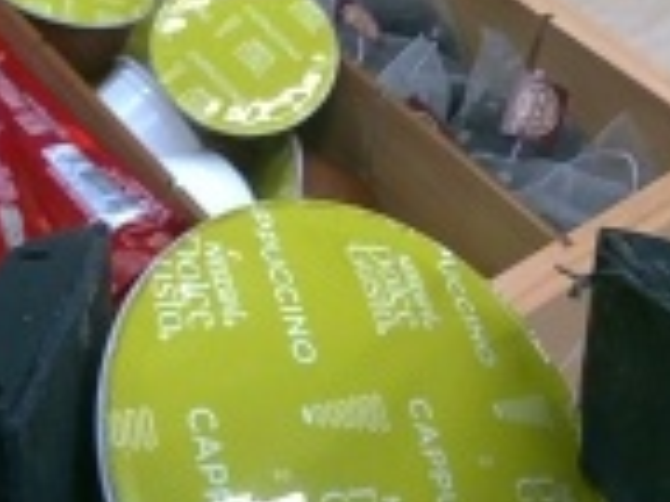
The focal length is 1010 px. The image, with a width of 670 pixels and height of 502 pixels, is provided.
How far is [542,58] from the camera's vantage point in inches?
12.70

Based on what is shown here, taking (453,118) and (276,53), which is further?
(453,118)

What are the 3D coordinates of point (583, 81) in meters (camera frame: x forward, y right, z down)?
(0.314, 0.075, -0.052)

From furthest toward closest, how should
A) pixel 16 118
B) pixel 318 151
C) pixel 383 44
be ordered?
pixel 383 44 > pixel 318 151 > pixel 16 118

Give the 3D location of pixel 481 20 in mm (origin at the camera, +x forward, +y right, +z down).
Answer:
(336, 48, -76)

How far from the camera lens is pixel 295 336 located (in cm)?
9.7

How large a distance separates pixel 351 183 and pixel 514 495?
212 millimetres

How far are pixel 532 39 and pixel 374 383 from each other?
247 mm

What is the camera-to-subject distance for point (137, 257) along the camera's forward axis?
243 mm

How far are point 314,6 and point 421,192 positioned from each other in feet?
0.204

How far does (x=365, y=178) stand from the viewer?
0.306m

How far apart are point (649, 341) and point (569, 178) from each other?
0.205 metres

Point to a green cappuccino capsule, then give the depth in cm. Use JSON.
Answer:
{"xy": [351, 476], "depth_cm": 9.1}

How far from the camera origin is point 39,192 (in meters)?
0.250

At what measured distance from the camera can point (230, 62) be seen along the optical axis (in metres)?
0.282

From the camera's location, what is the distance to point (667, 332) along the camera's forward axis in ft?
0.289

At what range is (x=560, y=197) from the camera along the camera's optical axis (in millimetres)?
288

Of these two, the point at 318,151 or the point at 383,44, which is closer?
the point at 318,151
